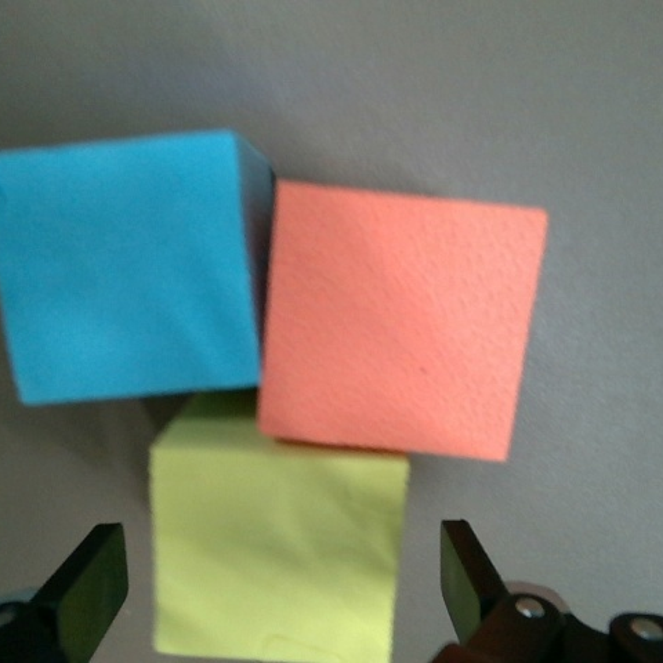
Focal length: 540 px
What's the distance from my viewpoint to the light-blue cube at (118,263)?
Roughly 120 millimeters.
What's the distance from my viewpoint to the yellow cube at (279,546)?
Roughly 136 millimeters.
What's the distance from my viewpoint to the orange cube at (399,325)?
Roughly 120 millimeters.
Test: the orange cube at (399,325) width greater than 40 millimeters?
yes
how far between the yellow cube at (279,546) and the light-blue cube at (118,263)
Looks like 80 millimeters.
